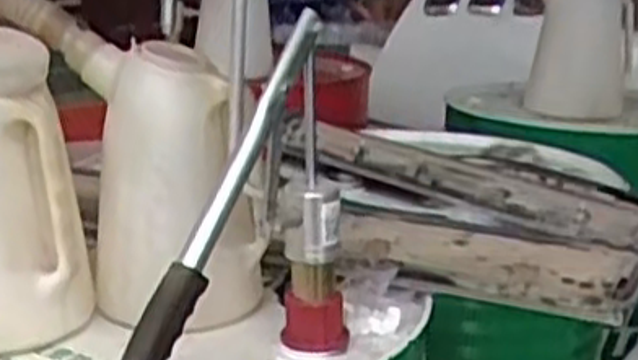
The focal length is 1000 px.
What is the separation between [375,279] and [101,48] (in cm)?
37.2

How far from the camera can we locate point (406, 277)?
107.6cm

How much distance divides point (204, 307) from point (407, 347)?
0.673ft

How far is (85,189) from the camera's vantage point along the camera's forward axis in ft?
4.350

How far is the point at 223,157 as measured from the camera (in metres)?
1.024

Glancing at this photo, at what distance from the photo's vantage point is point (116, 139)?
1.050 metres

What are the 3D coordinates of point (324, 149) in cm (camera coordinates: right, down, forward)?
(0.9, -5.1, 166.7)

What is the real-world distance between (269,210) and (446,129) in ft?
3.532

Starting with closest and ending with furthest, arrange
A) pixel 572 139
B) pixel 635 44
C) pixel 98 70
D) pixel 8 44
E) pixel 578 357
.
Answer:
1. pixel 8 44
2. pixel 98 70
3. pixel 578 357
4. pixel 572 139
5. pixel 635 44

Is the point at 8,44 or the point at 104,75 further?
the point at 104,75

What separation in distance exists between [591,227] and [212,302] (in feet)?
1.882

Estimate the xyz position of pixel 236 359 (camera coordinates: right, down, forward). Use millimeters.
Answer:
(-78, 171, 945)

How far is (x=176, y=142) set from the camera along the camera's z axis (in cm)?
94.5

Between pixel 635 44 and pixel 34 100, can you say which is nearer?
pixel 34 100

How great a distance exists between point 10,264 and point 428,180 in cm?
74.9

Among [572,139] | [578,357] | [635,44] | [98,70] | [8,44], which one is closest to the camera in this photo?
[8,44]

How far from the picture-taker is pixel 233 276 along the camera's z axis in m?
1.003

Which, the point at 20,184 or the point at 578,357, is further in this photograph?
the point at 578,357

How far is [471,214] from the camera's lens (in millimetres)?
1389

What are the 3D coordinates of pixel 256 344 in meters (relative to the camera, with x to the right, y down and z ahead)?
(-0.061, 0.160, 0.968)

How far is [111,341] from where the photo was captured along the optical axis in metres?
0.986

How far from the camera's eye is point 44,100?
0.947 meters

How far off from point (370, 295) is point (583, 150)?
93.1 centimetres
